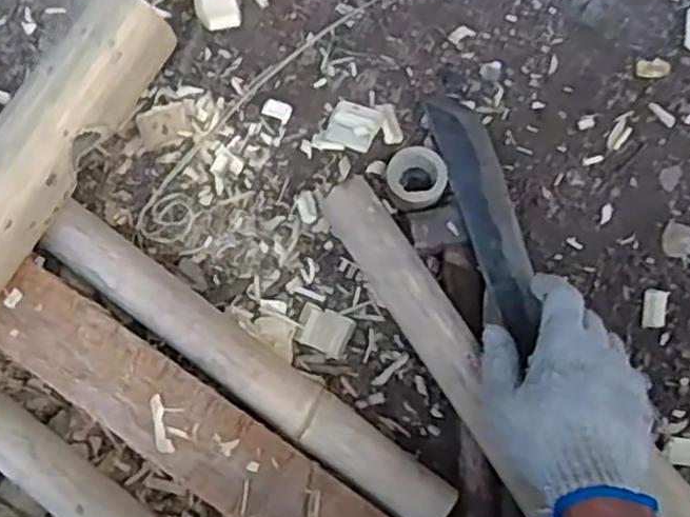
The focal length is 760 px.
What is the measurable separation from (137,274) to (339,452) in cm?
20.0

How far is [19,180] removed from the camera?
50.4cm

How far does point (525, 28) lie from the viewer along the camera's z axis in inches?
26.74

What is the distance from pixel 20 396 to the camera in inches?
22.81

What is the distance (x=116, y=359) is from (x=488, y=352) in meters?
0.268

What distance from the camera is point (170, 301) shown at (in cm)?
56.2

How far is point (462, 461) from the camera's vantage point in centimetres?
58.2

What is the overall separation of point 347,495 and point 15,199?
31.0 centimetres

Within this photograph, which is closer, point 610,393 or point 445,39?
point 610,393

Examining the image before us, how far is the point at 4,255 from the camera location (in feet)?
1.663

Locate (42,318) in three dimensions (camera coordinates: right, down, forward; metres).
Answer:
(-0.226, 0.045, 0.549)

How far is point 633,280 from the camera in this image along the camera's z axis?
648mm

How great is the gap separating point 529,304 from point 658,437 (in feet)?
0.517

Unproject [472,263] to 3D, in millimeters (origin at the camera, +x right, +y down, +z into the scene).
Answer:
(96, 4, 600)

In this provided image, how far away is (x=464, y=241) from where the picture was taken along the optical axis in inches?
23.95

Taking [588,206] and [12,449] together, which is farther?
[588,206]

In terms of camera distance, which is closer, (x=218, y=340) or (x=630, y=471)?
(x=630, y=471)

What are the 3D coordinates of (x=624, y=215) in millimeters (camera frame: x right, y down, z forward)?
(226, -35, 653)

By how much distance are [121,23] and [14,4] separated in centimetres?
19.1

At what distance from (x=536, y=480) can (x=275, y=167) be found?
322 millimetres

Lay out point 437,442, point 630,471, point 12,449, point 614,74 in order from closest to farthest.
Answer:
point 630,471 < point 12,449 < point 437,442 < point 614,74

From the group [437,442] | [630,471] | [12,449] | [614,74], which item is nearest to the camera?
[630,471]

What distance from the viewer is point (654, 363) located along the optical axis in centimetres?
63.6
